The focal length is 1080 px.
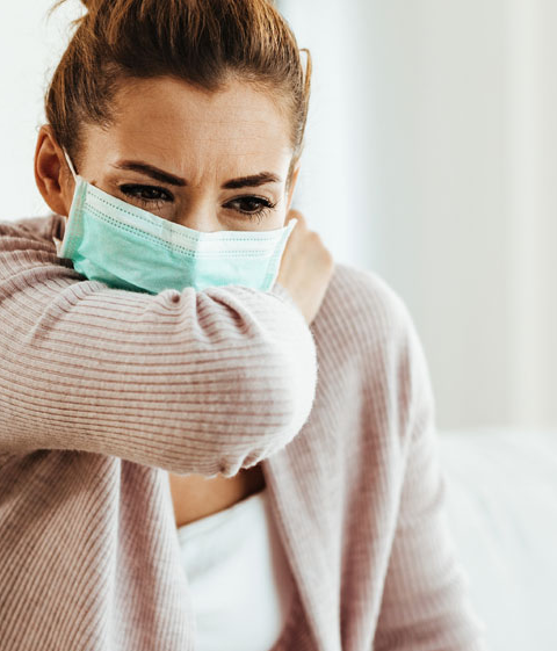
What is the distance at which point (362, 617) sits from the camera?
973 millimetres

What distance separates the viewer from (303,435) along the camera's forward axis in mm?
942

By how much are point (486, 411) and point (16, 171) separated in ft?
4.65

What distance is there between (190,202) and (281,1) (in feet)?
9.04

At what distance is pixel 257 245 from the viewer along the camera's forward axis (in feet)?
2.56

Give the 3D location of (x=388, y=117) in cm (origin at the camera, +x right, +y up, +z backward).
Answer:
(32, 60, -319)

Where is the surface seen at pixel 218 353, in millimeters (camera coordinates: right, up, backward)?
(-32, -15, -567)

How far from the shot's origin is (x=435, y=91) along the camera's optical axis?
9.95ft

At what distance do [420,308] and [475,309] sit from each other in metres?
0.23

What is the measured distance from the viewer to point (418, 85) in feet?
10.2

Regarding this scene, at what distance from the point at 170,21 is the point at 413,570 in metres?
0.56

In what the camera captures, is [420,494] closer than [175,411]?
No

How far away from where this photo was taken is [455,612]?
3.34 feet

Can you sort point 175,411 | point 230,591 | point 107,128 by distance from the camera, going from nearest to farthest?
point 175,411 → point 107,128 → point 230,591

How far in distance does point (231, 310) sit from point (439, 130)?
2.51 m

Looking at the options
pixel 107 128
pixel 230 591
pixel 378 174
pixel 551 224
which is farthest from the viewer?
pixel 378 174

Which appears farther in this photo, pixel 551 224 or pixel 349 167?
pixel 349 167

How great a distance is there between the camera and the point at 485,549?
1.31m

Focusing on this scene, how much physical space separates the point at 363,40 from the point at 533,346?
3.55 ft

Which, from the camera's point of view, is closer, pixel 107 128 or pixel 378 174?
pixel 107 128

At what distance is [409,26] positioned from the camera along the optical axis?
312cm

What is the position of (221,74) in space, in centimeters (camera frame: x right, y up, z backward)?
(-4, 17, -75)

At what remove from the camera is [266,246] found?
0.79 m
